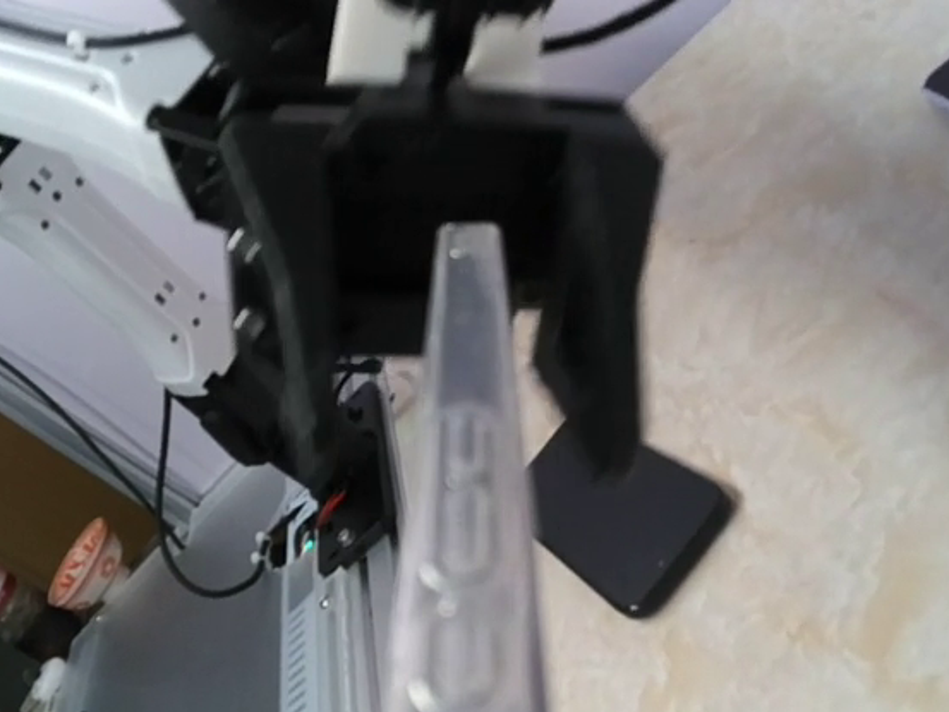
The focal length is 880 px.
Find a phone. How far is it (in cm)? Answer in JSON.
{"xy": [635, 532], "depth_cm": 39.7}
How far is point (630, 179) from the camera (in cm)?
18.5
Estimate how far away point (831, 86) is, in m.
0.51
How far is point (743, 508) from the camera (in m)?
0.37
